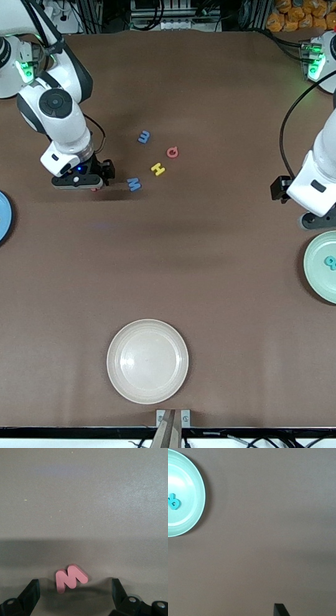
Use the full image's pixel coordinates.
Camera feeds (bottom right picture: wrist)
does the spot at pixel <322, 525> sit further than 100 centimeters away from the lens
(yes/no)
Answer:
No
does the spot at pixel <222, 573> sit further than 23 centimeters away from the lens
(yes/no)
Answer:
Yes
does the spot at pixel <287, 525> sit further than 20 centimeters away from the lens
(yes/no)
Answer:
Yes
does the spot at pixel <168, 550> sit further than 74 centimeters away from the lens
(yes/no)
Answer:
No
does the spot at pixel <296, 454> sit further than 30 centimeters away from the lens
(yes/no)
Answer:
Yes
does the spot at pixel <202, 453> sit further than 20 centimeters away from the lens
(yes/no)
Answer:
Yes
